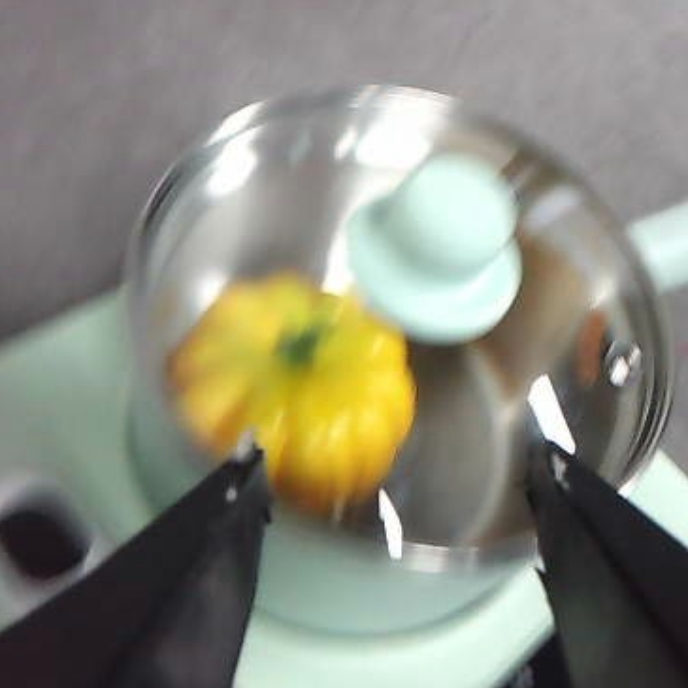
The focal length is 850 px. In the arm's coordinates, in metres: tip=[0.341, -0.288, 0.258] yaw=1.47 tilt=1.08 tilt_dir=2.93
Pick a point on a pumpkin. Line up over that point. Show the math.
Pumpkin: at (296, 381)
Spot straight below the gripper: below the image
Offset right in the image ≈ -0.011 m
Offset up in the image ≈ 0.085 m
Image right, in the arm's axes = (cos(yaw), sin(yaw)) = (cos(1.47), sin(1.47)) = (0.101, 0.995)
Image up, in the arm's axes = (-sin(yaw), cos(yaw)) = (-0.995, 0.101)
Move = offset right × image right + offset up × image up = -0.011 × (0.101, 0.995) + 0.085 × (-0.995, 0.101) = (-0.086, -0.002) m
Goal = tip + move = (0.341, -0.288) + (-0.086, -0.002) = (0.255, -0.290) m
Length of the move = √((-0.086)² + (-0.002)²) = 0.086 m
Already lined up (within 0.02 m)? 0.086 ≥ 0.02, so no
